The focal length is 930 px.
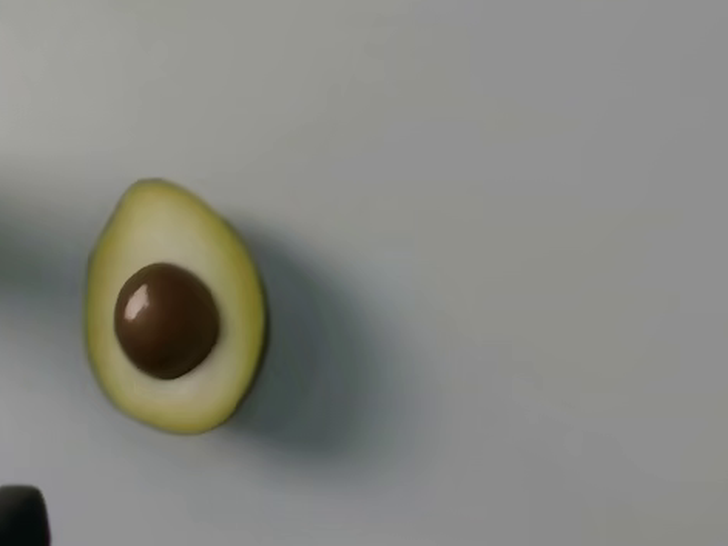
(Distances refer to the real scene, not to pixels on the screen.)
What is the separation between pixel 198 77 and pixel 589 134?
15.8cm

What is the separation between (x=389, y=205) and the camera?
36.5 cm

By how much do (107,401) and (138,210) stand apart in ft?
0.247

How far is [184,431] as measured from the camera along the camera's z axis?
31.3 centimetres

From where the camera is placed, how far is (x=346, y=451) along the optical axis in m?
0.352

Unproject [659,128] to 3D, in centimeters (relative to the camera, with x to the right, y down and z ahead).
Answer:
(11.9, -5.8, 37.5)

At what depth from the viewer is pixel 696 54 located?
0.380m

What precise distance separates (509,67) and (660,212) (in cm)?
8.4

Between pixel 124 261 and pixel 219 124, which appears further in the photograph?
pixel 219 124

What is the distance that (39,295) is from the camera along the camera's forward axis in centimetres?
35.6

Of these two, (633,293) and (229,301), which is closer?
(229,301)

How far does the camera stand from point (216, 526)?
1.142 ft

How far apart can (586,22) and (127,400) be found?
0.233 m

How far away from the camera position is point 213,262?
323mm

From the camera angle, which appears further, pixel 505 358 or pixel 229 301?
pixel 505 358

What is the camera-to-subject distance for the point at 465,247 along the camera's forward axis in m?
0.364

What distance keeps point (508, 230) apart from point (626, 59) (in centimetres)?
8.7

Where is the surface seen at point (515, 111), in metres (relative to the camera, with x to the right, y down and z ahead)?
(0.061, -0.065, 0.373)

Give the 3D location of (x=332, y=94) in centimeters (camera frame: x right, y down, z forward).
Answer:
(-1.3, -7.1, 37.1)

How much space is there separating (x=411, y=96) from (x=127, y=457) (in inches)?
6.98

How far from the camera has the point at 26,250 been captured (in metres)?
0.358
